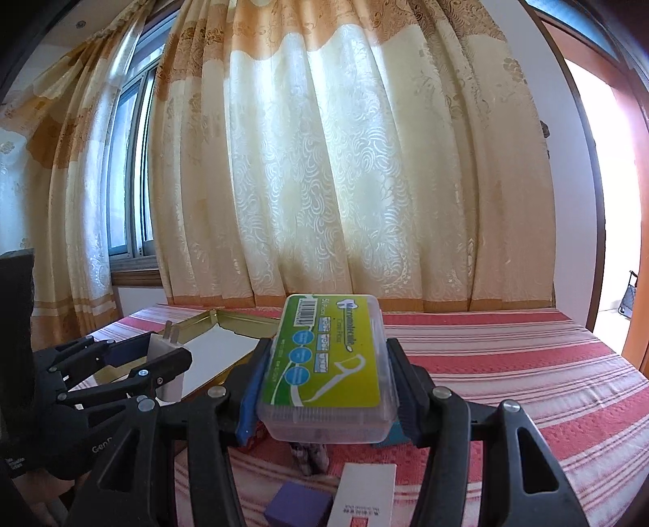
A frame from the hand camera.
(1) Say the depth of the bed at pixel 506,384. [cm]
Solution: 23.9 cm from the camera.
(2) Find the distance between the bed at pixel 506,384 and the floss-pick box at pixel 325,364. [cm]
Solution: They're about 29.3 cm apart.
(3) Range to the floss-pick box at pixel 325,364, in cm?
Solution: Approximately 9.5 cm.
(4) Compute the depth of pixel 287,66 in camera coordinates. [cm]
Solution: Pixel 287,66 sits about 42.8 cm away.
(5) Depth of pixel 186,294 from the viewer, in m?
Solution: Its depth is about 0.646 m.
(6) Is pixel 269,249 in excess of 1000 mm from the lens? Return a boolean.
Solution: false
